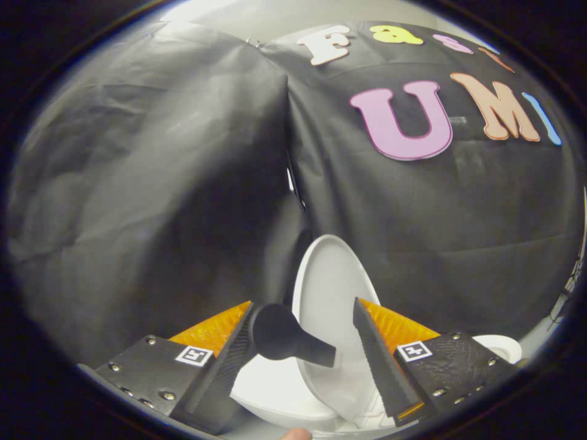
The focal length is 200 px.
**Question:** From the viewpoint of this shot, is pixel [273, 168] under 100 centimetres away? Return a boolean.
**Answer:** True

**Question:** What's the depth of pixel [302, 200] in this frame (cm)? Tell me briefly.
**Answer:** Approximately 63.0 centimetres.

**Question:** Can you measure pixel [147, 314] to pixel [157, 208] (cm)? Answer in a sentence.
**Answer:** My estimate is 19.4 centimetres.

**Question:** Give me the range from the camera to pixel [251, 198]. Report lengths in cm. Tell me briefly.
**Answer:** About 45.0 centimetres.

